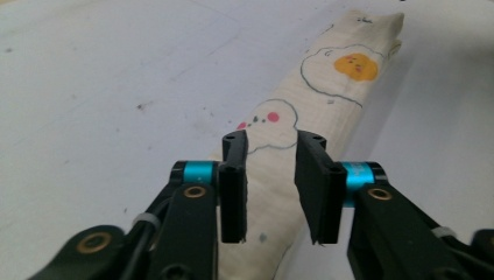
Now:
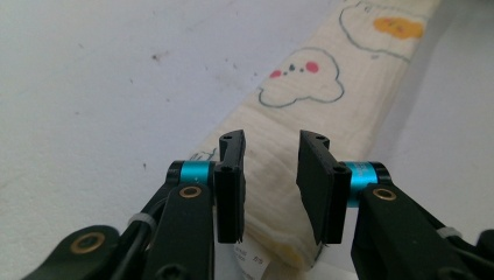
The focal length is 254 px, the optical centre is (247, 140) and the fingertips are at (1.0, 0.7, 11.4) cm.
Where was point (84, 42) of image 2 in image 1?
[77, 93]
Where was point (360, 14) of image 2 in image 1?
[320, 59]
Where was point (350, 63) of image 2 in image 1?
[307, 109]
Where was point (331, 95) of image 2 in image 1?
[288, 141]
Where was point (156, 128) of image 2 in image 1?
[138, 175]
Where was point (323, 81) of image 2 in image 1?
[282, 129]
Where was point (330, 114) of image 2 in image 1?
[286, 159]
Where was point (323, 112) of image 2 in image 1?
[280, 158]
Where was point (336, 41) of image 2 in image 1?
[296, 90]
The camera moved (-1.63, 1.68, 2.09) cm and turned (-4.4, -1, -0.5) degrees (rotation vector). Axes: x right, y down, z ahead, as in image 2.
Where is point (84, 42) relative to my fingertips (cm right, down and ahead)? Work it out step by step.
Same point in image 1: (77, 93)
Lens distortion: small
Corrected for the turn = (77, 93) rotated by (4.4, 1, 0.5) degrees = (81, 72)
Shift in y = 72 - 42 = 30 px
Pixels from centre = 72 - 140 = -68 px
Depth = (focal length * move down - pixels from centre * move ahead) / shift = (254 * 1.68 - (-68) * 2.09) / 30 = (426.72 - (-142.12)) / 30 = 568.84 / 30 = 19.0 cm
Right of the camera = (x - centre x) * depth / focal length = (84 - 247) * 19.0 / 254 = -12.2 cm
Down from the camera = (y - centre y) * depth / focal length = (42 - 140) * 19.0 / 254 = -7.3 cm
From the fingertips = (right, down, depth) - fingertips = (-12.2, -7.3, 19.0) - (1.0, 0.7, 11.4) = (-13.2, -8.0, 7.6) cm
Between the fingers? no
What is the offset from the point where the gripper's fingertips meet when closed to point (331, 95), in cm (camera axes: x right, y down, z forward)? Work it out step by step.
Same point in image 1: (288, 141)
Lens distortion: small
Corrected for the turn = (288, 141) rotated by (4.4, 1, 0.5) degrees = (293, 122)
Shift in x = 293 - 331 = -38 px
Pixels from centre = 293 - 247 = 46 px
Depth = (focal length * move right - pixels from centre * move ahead) / shift = (254 * (-1.63) - 46 * 2.09) / (-38) = (-414.02 - 96.14) / (-38) = -510.16 / (-38) = 13.4 cm
Right of the camera = (x - centre x) * depth / focal length = (331 - 247) * 13.4 / 254 = 4.4 cm
Down from the camera = (y - centre y) * depth / focal length = (95 - 140) * 13.4 / 254 = -2.4 cm
From the fingertips = (right, down, depth) - fingertips = (4.4, -2.4, 13.4) - (1.0, 0.7, 11.4) = (3.4, -3.1, 2.0) cm
Between the fingers? no
